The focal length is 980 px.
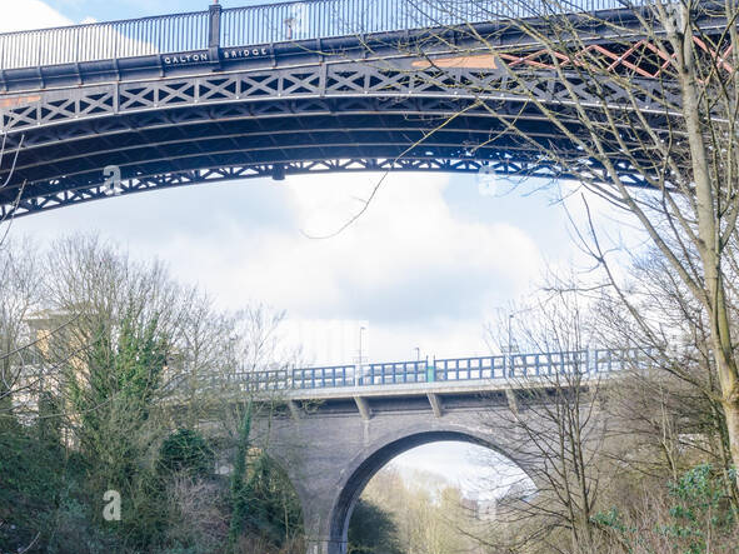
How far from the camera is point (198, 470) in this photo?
27357 millimetres

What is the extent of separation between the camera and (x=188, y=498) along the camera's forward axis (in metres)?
25.1

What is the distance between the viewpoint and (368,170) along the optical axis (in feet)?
83.6

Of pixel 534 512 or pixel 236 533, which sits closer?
pixel 534 512

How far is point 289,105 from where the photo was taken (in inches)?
948

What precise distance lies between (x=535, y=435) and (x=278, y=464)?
18.5m

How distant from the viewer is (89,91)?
24.5 metres

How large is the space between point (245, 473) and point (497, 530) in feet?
45.3

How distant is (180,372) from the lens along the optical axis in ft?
91.1

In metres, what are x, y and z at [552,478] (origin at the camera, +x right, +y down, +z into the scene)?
(2.81, 3.13, 15.07)

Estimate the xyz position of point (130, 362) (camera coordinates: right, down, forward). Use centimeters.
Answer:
(-621, 220, 2489)

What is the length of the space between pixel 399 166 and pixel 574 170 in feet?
50.4

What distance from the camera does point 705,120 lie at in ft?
27.5

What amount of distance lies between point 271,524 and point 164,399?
29.8 ft

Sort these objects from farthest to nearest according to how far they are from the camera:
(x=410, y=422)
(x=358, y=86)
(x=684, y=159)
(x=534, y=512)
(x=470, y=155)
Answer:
(x=410, y=422) > (x=358, y=86) > (x=470, y=155) > (x=534, y=512) > (x=684, y=159)

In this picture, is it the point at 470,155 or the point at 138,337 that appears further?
the point at 138,337

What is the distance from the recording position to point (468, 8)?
8.41 m

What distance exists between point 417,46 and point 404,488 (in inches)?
2150

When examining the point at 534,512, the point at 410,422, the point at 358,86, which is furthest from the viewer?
the point at 410,422

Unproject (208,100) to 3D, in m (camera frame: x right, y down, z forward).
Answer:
(-3.87, -4.13, 23.71)

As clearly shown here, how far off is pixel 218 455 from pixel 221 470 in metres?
0.94

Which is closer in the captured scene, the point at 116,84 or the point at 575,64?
the point at 575,64

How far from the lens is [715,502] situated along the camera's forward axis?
420 inches
